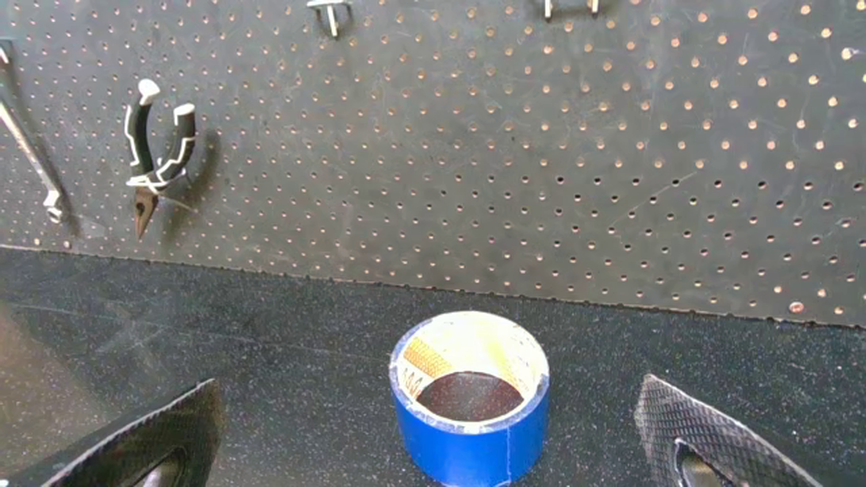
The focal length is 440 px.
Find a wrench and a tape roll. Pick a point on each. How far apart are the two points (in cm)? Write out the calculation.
Wrench: pixel (52, 200), depth ~ 48.6 cm
Tape roll: pixel (474, 448), depth ~ 22.1 cm
Gap across the image ~ 46.6 cm
Depth gap = 48.6 - 22.1 = 26.5 cm
Distance = sqrt(gap across the image**2 + depth gap**2) = sqrt(46.6**2 + 26.5**2) = 53.6 cm
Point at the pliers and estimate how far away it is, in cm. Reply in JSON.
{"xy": [152, 177], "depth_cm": 40.1}
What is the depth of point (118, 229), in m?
0.488
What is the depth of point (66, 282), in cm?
47.2
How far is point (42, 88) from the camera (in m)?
0.436
